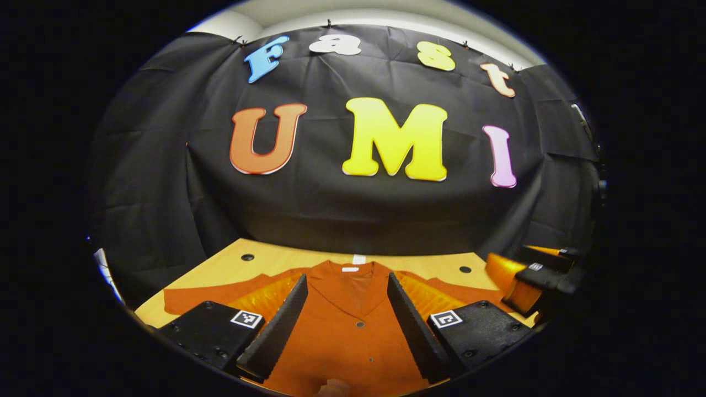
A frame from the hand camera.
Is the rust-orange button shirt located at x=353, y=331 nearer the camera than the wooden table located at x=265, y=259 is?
Yes.
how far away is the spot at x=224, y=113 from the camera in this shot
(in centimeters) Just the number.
54.2
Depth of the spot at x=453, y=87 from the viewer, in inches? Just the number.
20.6
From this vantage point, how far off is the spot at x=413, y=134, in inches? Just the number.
20.9
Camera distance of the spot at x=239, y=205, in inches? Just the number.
23.4
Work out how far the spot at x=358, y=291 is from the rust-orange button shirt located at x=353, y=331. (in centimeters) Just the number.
14.6
